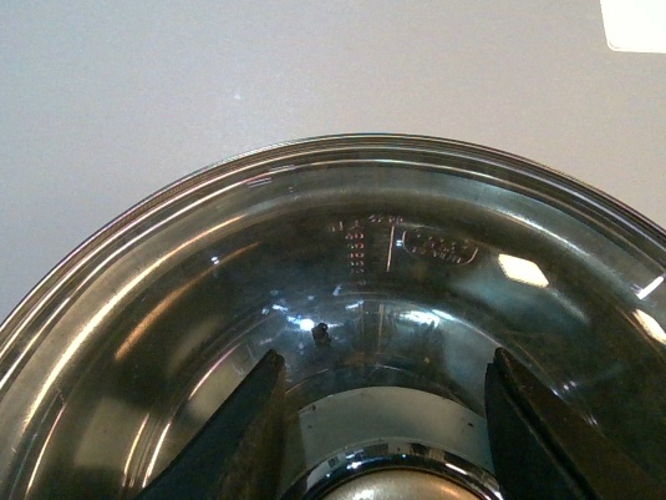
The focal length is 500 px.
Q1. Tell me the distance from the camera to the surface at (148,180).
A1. 33.4 centimetres

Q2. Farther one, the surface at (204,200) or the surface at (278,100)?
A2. the surface at (278,100)

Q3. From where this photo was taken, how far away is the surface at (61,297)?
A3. 14.4 centimetres

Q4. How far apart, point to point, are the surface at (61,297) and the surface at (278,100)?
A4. 24.9 centimetres

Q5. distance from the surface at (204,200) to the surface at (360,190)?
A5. 5.1 centimetres

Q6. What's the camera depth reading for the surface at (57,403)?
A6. 14.4 centimetres

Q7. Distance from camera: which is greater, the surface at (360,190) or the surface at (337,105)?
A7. the surface at (337,105)

